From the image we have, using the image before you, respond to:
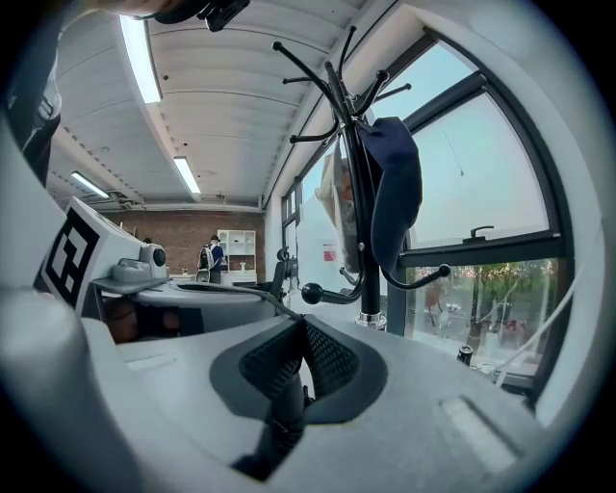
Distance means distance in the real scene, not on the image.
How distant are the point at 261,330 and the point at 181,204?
175.09 inches

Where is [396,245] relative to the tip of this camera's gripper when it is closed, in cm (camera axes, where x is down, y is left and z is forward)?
(-5.1, -12.8, 7.1)

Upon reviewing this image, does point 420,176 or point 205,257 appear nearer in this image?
point 420,176

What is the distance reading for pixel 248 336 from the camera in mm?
72

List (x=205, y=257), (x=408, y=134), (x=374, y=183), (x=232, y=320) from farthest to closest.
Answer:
(x=205, y=257), (x=374, y=183), (x=408, y=134), (x=232, y=320)

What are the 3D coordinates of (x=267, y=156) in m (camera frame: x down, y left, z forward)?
(-1.520, 0.691, 2.265)

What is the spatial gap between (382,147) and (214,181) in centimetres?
351.1

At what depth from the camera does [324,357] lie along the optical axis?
0.077 m

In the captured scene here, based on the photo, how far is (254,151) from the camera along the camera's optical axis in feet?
6.896

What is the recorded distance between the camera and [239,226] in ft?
11.780

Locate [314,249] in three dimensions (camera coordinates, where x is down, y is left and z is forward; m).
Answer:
(0.036, -0.042, 0.798)

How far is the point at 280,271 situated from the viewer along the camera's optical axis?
1514 millimetres

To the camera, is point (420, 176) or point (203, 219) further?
point (203, 219)

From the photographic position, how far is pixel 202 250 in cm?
235.6

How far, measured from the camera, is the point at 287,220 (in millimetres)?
2934

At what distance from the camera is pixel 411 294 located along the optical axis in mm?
780

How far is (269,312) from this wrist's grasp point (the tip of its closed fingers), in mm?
23

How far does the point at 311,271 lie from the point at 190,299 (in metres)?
0.737

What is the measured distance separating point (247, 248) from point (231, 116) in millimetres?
2848

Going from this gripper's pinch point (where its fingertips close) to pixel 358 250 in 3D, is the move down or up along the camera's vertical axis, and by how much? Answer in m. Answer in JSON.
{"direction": "up", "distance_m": 0.042}

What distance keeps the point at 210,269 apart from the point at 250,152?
7.135ft

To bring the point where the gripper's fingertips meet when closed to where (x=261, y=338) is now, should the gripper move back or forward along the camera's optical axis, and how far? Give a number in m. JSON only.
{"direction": "back", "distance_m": 0.035}

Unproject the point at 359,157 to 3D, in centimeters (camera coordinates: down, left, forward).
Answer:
(-14.8, -9.1, 22.0)

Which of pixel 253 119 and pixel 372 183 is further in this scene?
pixel 253 119

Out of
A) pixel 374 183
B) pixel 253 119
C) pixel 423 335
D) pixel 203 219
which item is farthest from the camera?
pixel 203 219

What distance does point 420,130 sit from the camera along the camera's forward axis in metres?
0.614

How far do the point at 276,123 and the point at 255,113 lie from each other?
0.322 meters
